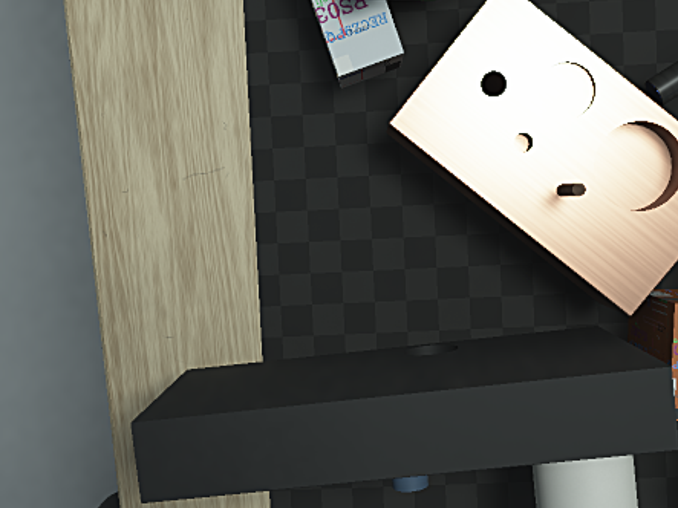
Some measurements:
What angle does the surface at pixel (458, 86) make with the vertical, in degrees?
90
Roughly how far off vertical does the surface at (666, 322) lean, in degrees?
1
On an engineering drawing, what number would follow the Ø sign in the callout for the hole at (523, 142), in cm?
0.9
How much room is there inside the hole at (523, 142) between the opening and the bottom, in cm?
1.3
